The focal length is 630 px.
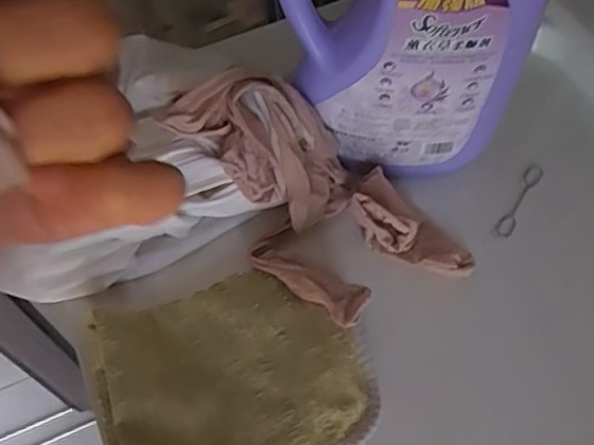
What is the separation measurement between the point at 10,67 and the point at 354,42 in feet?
1.071

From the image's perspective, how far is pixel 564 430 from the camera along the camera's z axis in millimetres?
470

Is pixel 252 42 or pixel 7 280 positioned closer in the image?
pixel 7 280

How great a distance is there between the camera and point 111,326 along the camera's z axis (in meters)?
0.419

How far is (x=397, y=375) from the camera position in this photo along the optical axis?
19.96 inches

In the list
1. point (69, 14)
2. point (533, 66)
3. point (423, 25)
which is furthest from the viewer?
point (533, 66)

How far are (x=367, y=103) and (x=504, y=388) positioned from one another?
246 mm

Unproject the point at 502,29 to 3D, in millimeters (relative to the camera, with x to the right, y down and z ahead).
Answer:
(130, -123, 400)

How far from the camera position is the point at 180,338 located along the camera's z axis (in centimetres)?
44.1

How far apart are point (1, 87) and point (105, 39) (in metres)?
0.024

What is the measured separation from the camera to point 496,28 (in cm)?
39.9

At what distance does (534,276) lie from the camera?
1.647 feet

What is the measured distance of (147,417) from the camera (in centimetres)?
40.1

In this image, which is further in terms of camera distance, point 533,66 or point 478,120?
point 533,66

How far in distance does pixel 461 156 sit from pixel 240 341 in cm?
23.5

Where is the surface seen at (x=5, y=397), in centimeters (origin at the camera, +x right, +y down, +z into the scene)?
(-59.2, 35.7, 127.9)

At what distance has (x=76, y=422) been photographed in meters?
1.299

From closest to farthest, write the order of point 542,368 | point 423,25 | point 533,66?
point 423,25 → point 542,368 → point 533,66

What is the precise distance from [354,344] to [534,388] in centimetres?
16.7

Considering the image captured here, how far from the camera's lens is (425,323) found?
51.2 cm

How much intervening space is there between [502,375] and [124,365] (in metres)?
0.288

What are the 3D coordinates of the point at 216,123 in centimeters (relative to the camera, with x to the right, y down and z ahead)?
(-5.4, -6.6, 42.2)

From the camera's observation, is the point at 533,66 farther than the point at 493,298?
Yes
